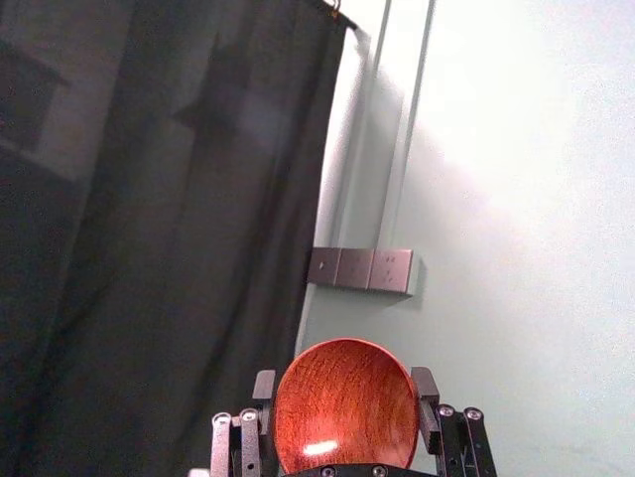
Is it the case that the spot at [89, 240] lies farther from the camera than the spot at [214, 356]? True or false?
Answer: false
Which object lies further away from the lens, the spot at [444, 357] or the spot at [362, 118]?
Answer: the spot at [362, 118]
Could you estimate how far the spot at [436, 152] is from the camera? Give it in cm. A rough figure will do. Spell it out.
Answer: eighty-three centimetres
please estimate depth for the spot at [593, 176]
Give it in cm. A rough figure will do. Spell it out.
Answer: sixty-two centimetres
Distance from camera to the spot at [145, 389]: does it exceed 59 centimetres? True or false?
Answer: true
